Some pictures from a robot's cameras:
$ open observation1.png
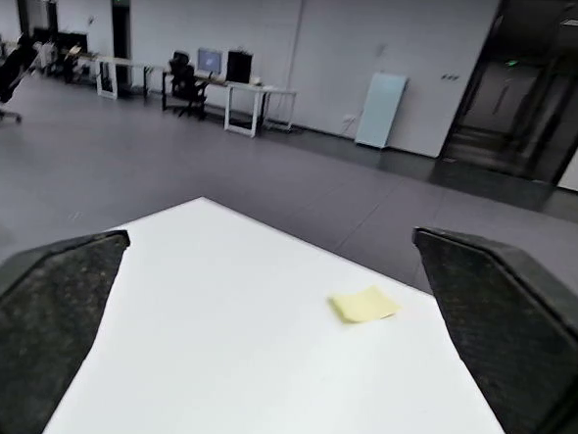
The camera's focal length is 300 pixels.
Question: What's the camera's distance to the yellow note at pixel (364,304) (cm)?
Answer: 44.2

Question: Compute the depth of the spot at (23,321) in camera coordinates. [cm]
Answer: 5.7

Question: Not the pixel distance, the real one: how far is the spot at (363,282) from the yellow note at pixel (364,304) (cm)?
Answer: 6.5

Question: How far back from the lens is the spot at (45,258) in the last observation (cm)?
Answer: 6.4

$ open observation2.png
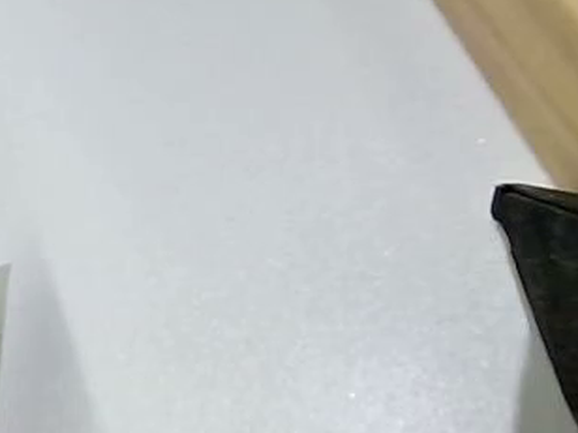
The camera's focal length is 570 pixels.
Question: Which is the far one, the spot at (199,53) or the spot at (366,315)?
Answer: spot at (199,53)

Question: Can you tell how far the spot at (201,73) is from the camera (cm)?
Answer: 14.3

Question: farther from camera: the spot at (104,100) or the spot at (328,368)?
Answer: spot at (104,100)

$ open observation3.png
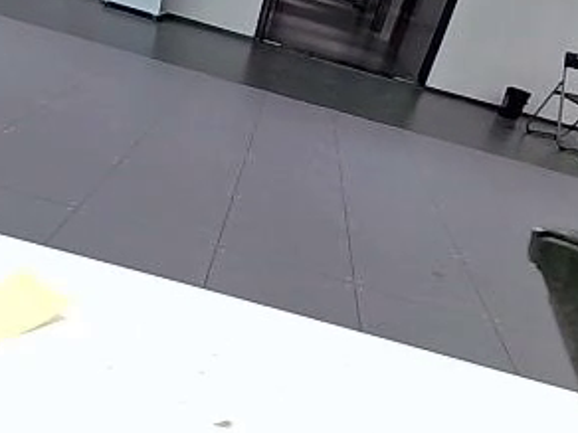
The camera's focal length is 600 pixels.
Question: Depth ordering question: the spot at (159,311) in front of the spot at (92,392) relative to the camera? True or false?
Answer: False

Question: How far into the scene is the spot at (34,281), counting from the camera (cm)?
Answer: 41.6

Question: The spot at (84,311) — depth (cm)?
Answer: 40.3

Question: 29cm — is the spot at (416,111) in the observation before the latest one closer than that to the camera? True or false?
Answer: True

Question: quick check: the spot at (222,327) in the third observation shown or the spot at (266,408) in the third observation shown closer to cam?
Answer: spot at (266,408) in the third observation shown

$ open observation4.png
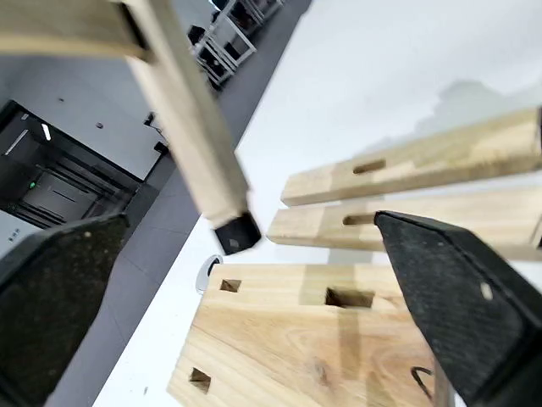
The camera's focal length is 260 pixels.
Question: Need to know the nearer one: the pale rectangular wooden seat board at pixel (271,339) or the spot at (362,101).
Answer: pale rectangular wooden seat board at pixel (271,339)

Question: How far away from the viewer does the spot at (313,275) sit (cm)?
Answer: 19.8

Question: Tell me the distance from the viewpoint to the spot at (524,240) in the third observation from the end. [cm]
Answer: 8.3

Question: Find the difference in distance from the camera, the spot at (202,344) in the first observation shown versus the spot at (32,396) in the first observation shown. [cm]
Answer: 27.4

